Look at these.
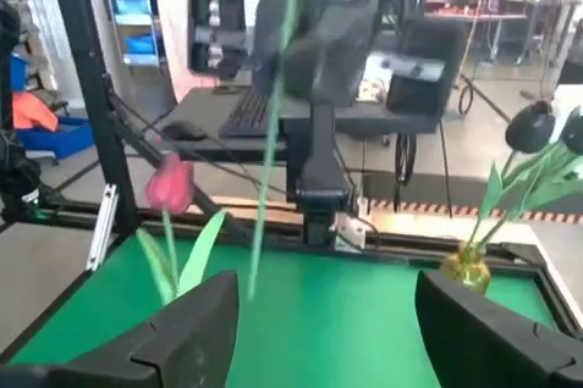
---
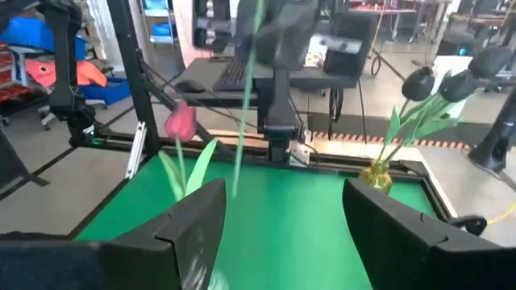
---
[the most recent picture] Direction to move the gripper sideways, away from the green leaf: left.
